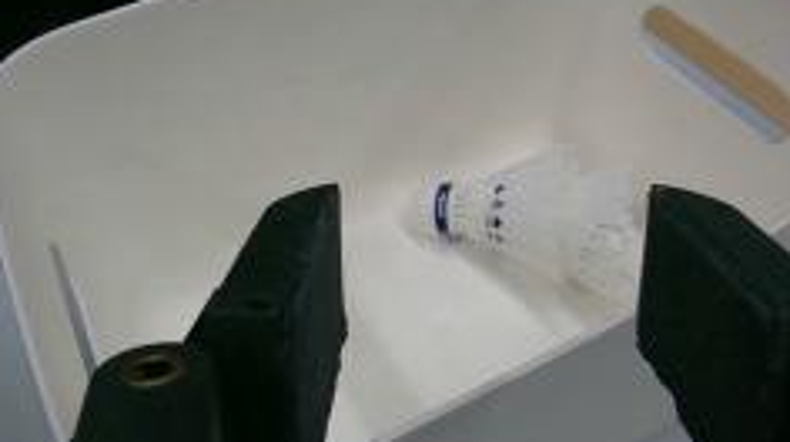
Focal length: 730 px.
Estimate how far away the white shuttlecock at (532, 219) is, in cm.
35.6
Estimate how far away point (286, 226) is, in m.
0.089
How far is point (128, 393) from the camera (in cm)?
6.4
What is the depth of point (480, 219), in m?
0.339
